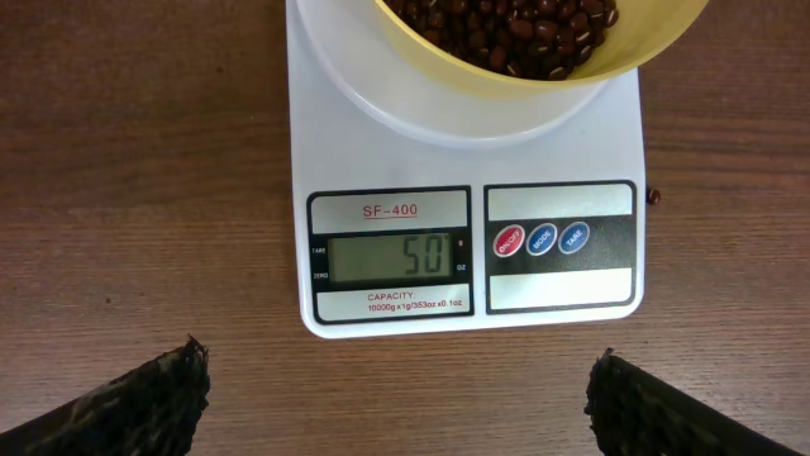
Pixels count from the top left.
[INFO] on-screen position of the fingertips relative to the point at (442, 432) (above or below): Above
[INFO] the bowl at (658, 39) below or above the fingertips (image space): Above
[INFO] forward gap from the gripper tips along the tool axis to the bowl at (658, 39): 2.3 inches
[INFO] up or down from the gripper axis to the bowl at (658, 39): Up
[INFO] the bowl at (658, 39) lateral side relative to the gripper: Right
